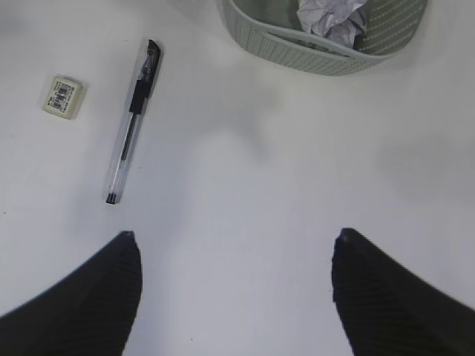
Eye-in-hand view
fingertip centering move for the green basket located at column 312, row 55: Right by 62 millimeters, then up by 33 millimeters.
lateral gap from the jaws to the yellow eraser: Left by 145 millimeters.
